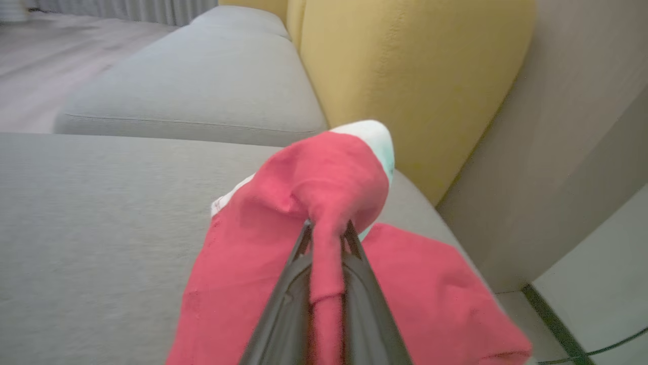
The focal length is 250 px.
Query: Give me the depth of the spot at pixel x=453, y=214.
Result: About 25.6 in.
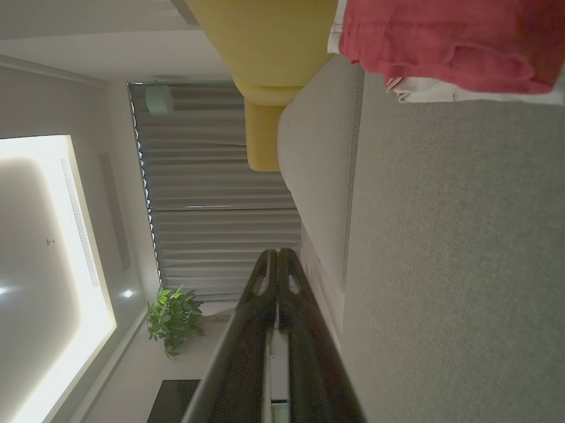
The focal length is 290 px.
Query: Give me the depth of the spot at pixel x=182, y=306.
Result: About 134.3 in.
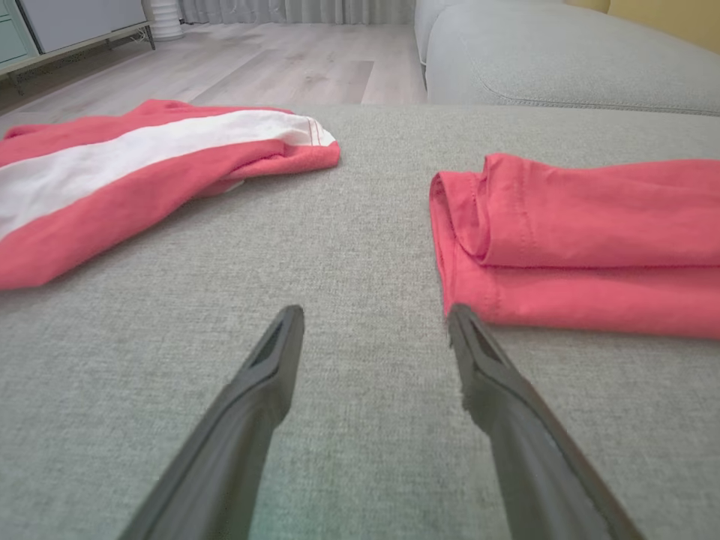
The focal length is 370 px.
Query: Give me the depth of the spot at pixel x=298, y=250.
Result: About 6.9 in.
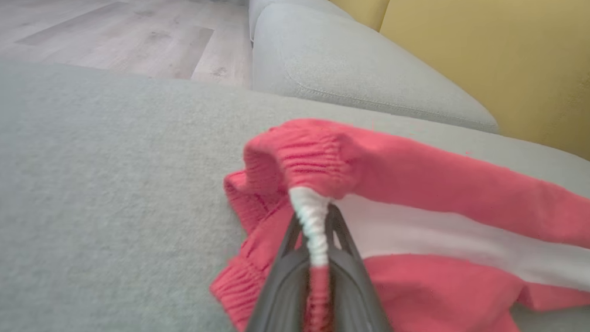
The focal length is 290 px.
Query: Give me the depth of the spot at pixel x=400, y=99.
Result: About 23.6 in.
